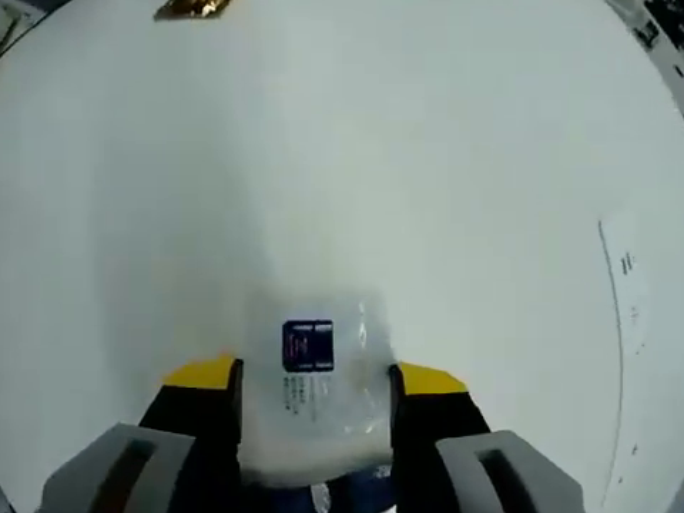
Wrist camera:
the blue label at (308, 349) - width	0.021 meters
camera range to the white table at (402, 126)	0.145 meters
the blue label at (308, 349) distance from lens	0.118 meters
